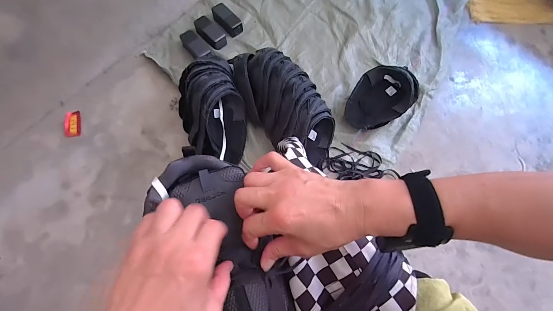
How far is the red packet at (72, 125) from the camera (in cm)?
90.7
